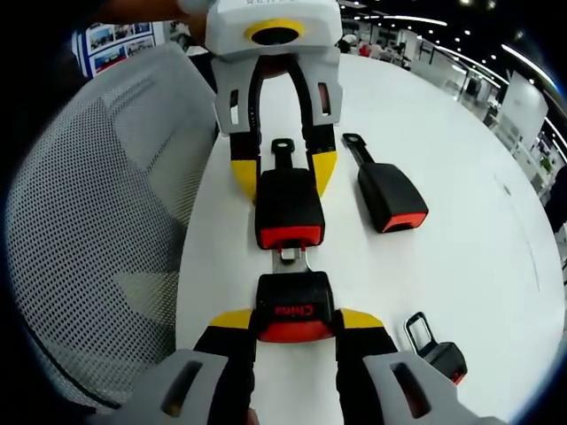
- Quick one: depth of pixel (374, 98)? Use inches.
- Around 14.6 inches
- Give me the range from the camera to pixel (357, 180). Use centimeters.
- Around 20.3 centimeters
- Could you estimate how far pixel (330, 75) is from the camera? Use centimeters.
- Around 11.7 centimeters
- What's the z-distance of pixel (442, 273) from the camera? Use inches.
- Around 5.5 inches
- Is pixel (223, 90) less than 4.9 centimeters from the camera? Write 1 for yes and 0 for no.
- 0
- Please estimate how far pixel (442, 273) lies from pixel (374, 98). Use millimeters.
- Around 434 millimeters
